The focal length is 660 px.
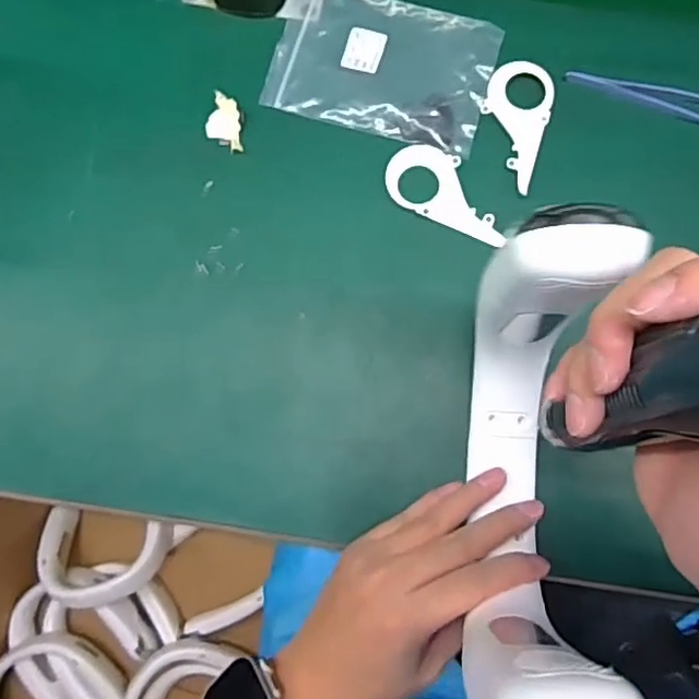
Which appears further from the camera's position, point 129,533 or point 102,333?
point 129,533

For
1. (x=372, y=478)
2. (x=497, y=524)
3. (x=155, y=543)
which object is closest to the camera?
(x=497, y=524)

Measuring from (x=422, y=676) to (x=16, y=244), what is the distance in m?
0.374

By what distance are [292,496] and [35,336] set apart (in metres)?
0.202

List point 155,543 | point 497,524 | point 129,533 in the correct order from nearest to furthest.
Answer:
point 497,524 → point 155,543 → point 129,533

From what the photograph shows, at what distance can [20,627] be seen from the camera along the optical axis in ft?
3.780

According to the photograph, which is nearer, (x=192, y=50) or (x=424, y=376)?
(x=424, y=376)

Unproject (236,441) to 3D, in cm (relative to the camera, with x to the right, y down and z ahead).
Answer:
(-6.7, 5.6, 42.6)

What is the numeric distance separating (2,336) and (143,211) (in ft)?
0.399

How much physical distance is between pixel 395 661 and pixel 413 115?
0.334m

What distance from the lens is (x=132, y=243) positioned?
462mm

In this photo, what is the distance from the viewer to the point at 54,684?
1.124 m

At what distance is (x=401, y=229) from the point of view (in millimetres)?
431

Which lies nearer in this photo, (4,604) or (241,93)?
(241,93)

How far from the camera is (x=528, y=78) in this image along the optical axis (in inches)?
17.31

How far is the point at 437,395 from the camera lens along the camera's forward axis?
0.414 m

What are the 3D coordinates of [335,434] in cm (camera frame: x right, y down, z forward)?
(-0.6, 5.2, 41.8)

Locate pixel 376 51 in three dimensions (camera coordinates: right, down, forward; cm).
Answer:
(2.1, -20.6, 45.1)

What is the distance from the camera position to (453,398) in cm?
41.1

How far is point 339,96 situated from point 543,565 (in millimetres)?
328

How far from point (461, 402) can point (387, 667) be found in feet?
0.503

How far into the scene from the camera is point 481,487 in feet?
1.261

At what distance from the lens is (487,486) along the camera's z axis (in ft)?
1.259
